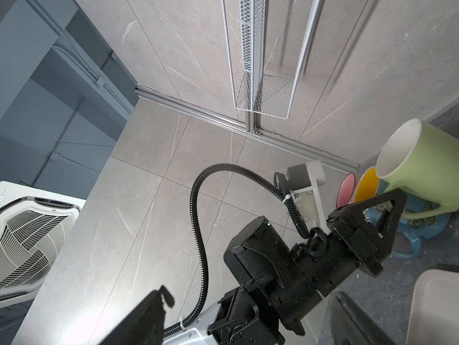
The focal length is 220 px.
Seen from the camera, would moving leftward make the gripper's sideways miss of the handle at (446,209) worse?
Answer: yes
If the gripper was sweeping leftward in the camera view to line up with the blue mug at (418,229) and stopped now, which describes its error, stopped short or overshot?
Answer: overshot
Which side of the image centre has room free of the handle, left or right?
Answer: left
With columns numbered from the left edge, is the column shift that would bring the blue mug at (418,229) to the centre negative or positive?
Answer: negative
